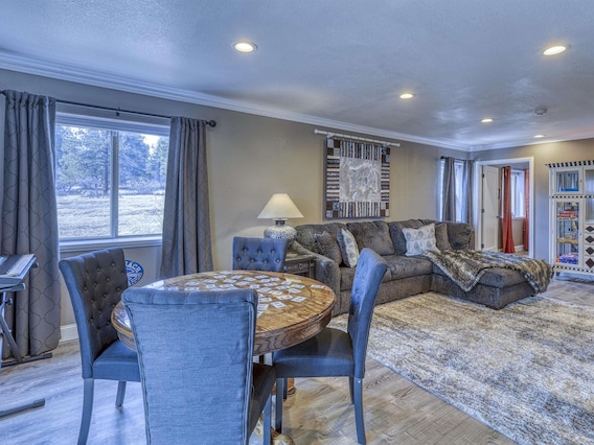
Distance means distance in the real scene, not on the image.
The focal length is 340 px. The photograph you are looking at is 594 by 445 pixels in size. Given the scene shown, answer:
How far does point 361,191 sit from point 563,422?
372 centimetres

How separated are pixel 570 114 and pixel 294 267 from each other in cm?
396

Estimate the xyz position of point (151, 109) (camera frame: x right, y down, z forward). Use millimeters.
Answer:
(-1464, -1143, 3470)

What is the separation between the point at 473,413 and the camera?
6.62ft

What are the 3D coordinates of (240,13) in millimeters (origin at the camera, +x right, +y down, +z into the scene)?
(-343, -1273, 2074)

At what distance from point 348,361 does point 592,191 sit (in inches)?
216

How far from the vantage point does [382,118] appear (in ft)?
15.1

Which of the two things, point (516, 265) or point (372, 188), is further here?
point (372, 188)

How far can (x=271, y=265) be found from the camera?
9.39 ft

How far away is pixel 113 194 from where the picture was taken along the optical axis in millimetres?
3403

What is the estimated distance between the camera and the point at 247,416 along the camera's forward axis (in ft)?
3.99

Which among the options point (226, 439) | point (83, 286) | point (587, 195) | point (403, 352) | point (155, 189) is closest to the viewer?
point (226, 439)

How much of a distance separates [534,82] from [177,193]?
142 inches

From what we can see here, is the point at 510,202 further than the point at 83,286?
Yes

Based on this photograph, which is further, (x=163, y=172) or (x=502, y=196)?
(x=502, y=196)

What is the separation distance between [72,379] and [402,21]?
3.31 meters

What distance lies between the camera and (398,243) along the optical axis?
5005mm

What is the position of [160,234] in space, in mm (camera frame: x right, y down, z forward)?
(-1436, 126, 3635)

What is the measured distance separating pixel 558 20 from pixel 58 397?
13.1 feet

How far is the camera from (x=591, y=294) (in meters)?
4.54

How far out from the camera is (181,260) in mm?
3466

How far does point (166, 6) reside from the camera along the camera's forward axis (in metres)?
2.03

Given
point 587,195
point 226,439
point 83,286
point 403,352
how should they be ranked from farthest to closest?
point 587,195, point 403,352, point 83,286, point 226,439
